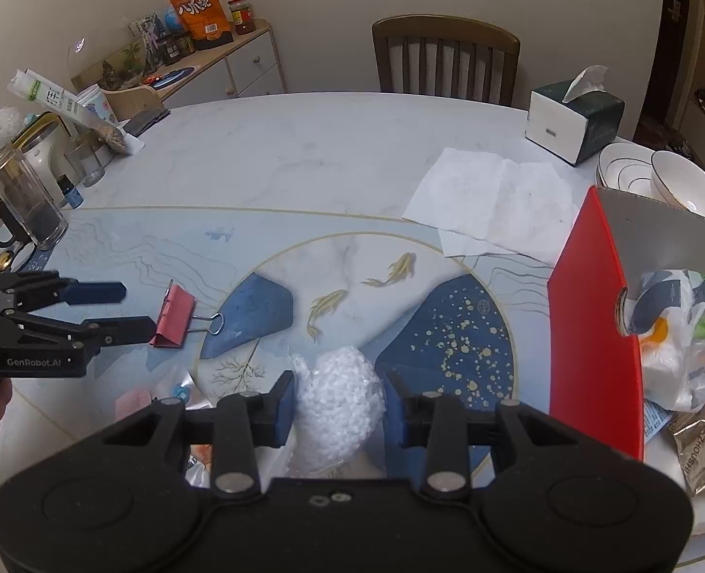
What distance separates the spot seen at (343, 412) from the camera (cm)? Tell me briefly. Around 12.5 centimeters.
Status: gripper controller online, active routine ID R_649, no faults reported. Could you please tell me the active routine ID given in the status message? R_649
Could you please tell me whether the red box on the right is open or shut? It is open.
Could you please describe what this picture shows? A black gripper holds a white, bubbly-looking item over a dining table with a fish design, with a red box of packets, some tissues and bowls on the right, and a second gripper and a pink clip on the left.
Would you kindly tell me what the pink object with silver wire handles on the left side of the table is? It is a pink binder clip.
